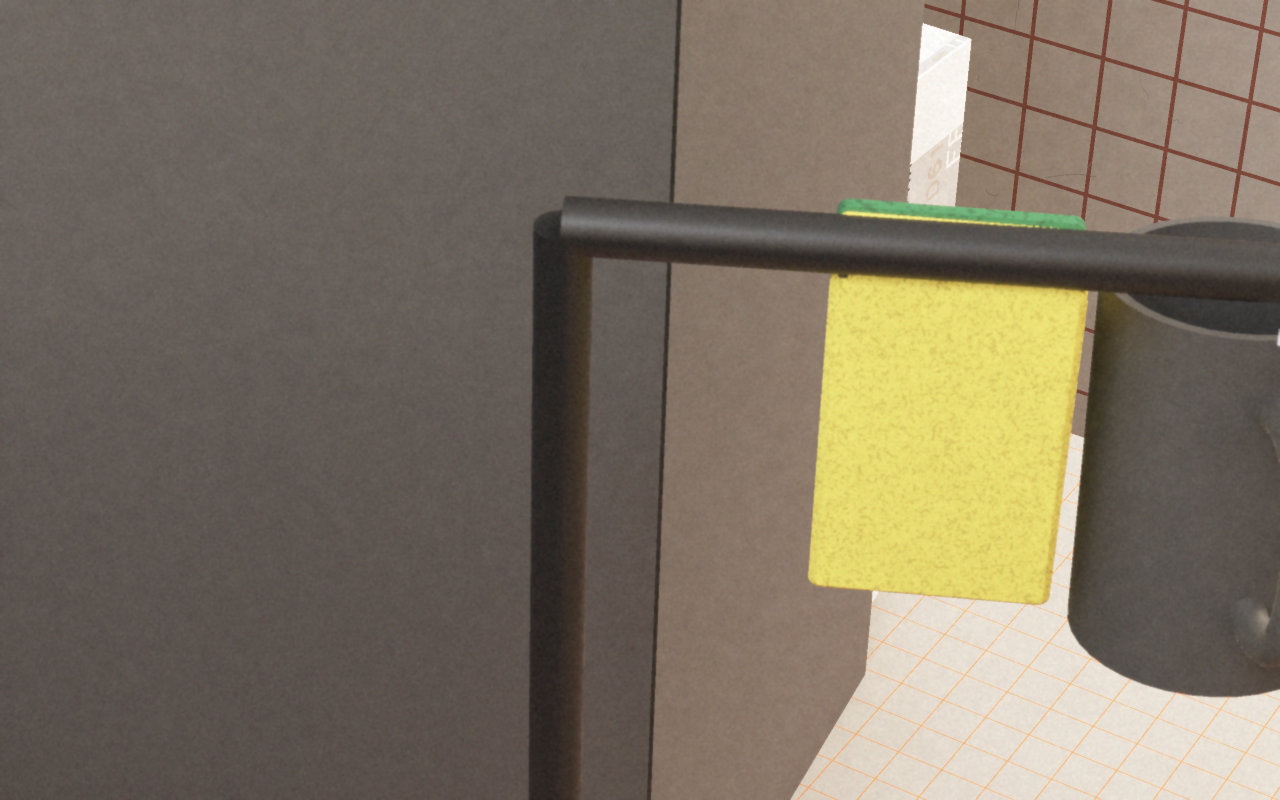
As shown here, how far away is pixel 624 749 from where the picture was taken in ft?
3.38

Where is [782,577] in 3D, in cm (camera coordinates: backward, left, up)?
(-115.1, -5.4, -6.7)

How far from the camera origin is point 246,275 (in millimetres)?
891

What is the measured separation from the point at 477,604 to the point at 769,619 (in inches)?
7.76

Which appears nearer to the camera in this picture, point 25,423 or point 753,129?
point 25,423

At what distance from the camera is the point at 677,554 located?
101.9 centimetres

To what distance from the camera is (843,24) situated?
1.05 meters

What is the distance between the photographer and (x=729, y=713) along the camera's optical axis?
112.9cm

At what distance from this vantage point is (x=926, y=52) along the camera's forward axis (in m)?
1.38

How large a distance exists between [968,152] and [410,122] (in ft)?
3.12

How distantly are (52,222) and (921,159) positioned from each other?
23.89 inches

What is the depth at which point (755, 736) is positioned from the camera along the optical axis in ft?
3.84

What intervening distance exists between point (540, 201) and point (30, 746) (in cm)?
24.5

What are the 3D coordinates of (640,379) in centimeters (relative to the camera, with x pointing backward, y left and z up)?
(-94.6, 0.0, 0.6)

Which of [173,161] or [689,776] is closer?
[173,161]

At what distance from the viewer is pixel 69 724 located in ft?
3.17
